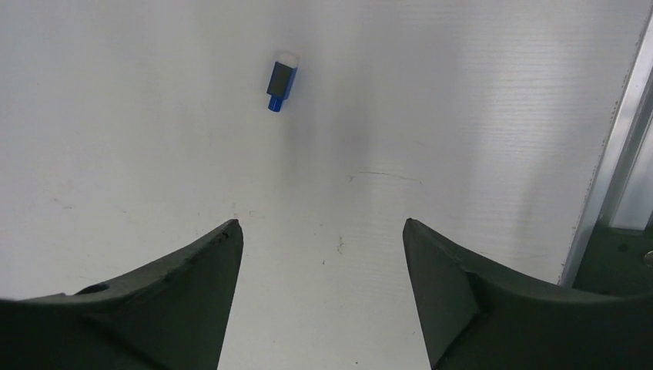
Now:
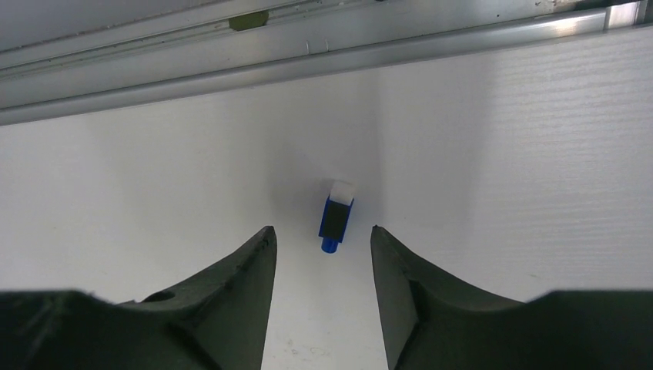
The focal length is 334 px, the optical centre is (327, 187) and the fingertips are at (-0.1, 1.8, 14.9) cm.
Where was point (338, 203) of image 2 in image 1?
[285, 66]
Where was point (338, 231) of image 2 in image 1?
[284, 89]
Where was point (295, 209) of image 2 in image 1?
[243, 67]
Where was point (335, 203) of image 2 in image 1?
[282, 66]
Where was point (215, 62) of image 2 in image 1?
out of view
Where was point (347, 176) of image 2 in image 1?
[295, 45]
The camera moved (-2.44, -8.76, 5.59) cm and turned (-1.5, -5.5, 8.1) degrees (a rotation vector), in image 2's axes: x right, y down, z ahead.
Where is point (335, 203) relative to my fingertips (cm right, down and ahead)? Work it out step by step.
Same point in image 1: (282, 66)
Lens distortion: small
With the camera's turn undone = (282, 66) rotated by (1.5, 5.5, -8.1) degrees = (297, 63)
Disparity in y = 63 - 203 = -140 px
Pixels from centre = 63 - 187 = -124 px
Depth = (focal length * move down - pixels from centre * move ahead) / disparity = (334 * (-8.76) - (-124) * 5.59) / (-140) = (-2925.84 - (-693.16)) / (-140) = -2232.68 / (-140) = 15.9 cm
Right of the camera = (x - centre x) * depth / focal length = (335 - 327) * 15.9 / 334 = 0.4 cm
Down from the camera = (y - centre y) * depth / focal length = (203 - 187) * 15.9 / 334 = 0.8 cm
Offset = (right, down, depth) - fingertips = (0.4, 0.8, 15.9) - (-0.1, 1.8, 14.9) = (0.5, -1.0, 1.0) cm
Between the fingers? maybe
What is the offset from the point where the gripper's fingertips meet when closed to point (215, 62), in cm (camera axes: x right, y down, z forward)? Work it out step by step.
Same point in image 1: out of view, so can't triangulate
Estimated depth ≈ 17.9 cm
Right of the camera = (x - centre x) * depth / focal length = (215 - 327) * 17.9 / 334 = -6.0 cm
Down from the camera = (y - centre y) * depth / focal length = (62 - 187) * 17.9 / 334 = -6.7 cm
Offset = (right, down, depth) - fingertips = (-6.0, -6.7, 17.9) - (-0.1, 1.8, 14.9) = (-5.9, -8.5, 3.0) cm
Between the fingers? no
